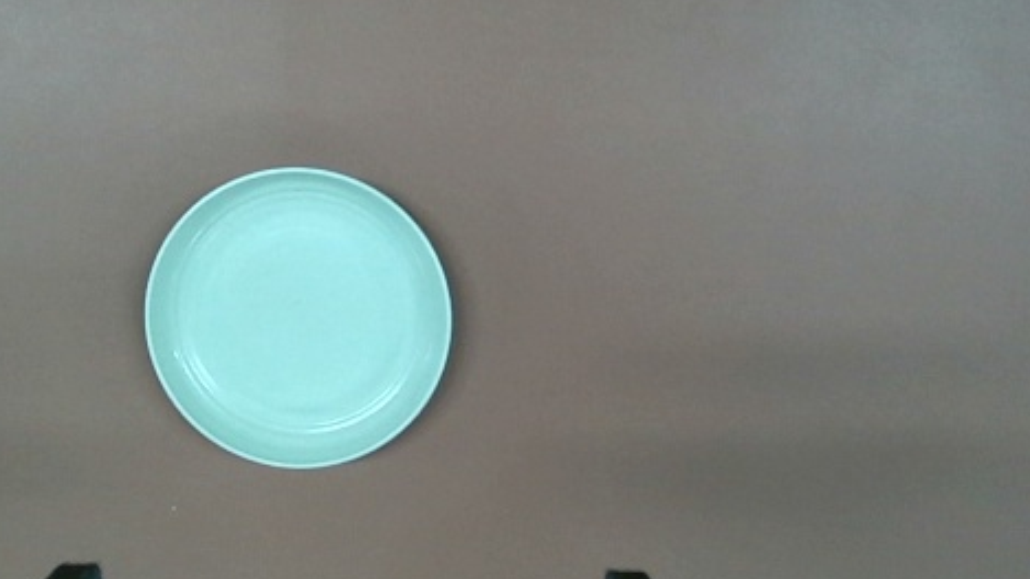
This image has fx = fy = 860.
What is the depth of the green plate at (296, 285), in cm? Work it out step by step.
Actual size ≈ 19.7 cm
Opposite edges: (146, 318), (450, 318)
Size in pixels = 450 − 146 = 304 px
Depth = focal length × actual size ÷ size in pixels = 860 × 19.7 ÷ 304 = 55.7 cm
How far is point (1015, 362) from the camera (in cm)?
57.2
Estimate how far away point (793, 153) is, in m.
0.554
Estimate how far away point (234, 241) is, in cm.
56.3
